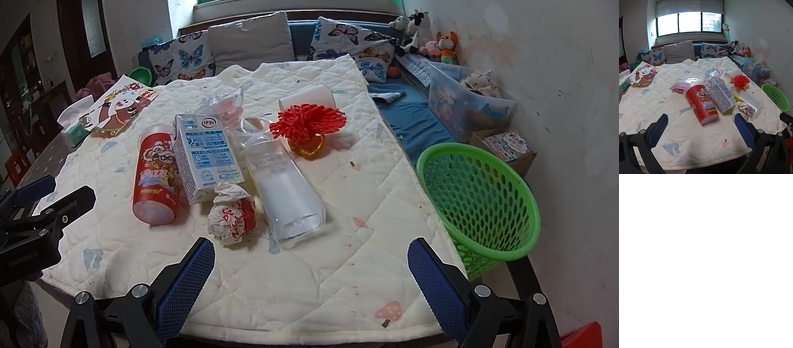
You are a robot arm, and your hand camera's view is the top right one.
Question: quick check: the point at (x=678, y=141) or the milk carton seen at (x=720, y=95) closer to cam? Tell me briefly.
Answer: It's the point at (x=678, y=141).

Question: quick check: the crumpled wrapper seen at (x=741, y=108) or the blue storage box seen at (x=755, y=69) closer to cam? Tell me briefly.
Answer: It's the crumpled wrapper.

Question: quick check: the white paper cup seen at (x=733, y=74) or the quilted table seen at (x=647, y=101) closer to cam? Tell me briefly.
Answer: It's the quilted table.

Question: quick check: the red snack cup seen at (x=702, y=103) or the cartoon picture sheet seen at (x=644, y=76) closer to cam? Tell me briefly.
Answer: It's the red snack cup.

